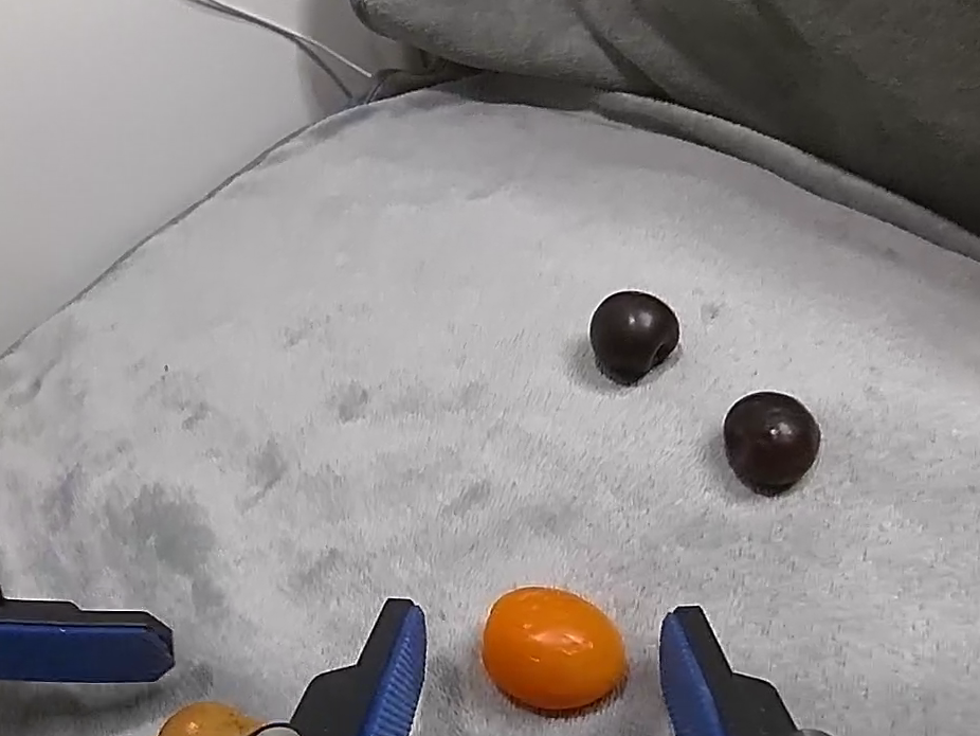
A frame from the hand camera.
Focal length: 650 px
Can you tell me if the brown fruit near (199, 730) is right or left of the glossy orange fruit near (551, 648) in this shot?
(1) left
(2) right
1
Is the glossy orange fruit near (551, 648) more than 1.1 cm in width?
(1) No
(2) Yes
2
